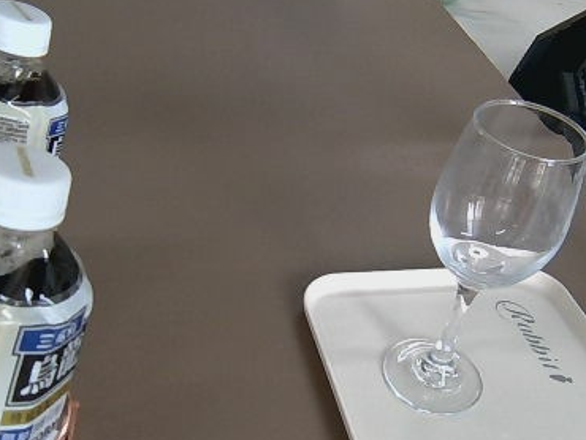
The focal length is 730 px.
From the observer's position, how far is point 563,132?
405 mm

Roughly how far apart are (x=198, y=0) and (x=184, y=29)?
0.101 m

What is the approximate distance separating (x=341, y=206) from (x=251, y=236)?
0.322 feet

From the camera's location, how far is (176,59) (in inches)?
33.25

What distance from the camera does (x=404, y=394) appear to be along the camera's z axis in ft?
1.584

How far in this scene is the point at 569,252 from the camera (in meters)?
0.651

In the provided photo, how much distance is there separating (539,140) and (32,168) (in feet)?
0.936

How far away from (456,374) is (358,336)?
0.243ft

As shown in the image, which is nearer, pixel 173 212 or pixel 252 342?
pixel 252 342

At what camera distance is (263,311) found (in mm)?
534

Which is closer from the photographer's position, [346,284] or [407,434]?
[407,434]

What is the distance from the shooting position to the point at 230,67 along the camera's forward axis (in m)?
0.850

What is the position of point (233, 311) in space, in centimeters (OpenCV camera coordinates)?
(-4.3, 6.6, 52.9)

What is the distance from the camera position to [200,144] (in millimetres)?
706

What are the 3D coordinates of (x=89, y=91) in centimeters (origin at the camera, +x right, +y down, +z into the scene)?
(-20.6, -13.0, 75.7)

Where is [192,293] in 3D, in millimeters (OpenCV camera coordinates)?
(-74, 54, 537)

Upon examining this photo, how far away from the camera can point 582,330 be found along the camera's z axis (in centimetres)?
55.9

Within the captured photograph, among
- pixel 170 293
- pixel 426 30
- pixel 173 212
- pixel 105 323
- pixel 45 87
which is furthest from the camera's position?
pixel 426 30

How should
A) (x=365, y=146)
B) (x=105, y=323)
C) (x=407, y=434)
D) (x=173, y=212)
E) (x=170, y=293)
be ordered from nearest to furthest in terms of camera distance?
1. (x=407, y=434)
2. (x=105, y=323)
3. (x=170, y=293)
4. (x=173, y=212)
5. (x=365, y=146)

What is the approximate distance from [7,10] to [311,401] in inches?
11.26

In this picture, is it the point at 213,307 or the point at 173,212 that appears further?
the point at 173,212

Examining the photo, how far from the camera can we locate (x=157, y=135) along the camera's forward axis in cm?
70.9

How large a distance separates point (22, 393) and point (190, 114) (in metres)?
0.522
